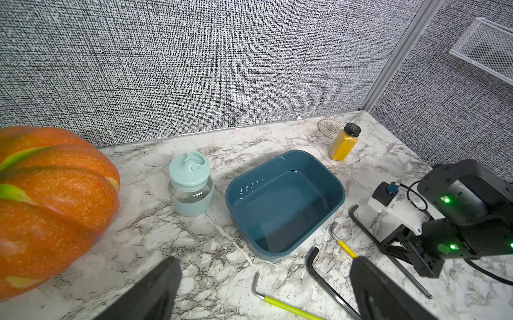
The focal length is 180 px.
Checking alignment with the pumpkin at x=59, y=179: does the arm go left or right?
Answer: left
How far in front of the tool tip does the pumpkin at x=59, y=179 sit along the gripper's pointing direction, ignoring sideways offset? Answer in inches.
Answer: 5 in
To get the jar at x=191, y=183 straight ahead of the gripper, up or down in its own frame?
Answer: down
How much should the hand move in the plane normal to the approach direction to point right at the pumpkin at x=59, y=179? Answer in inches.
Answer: 10 in to the left, 1 in down
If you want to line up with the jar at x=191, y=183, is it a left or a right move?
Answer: left
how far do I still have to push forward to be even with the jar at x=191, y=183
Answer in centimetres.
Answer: 18 cm
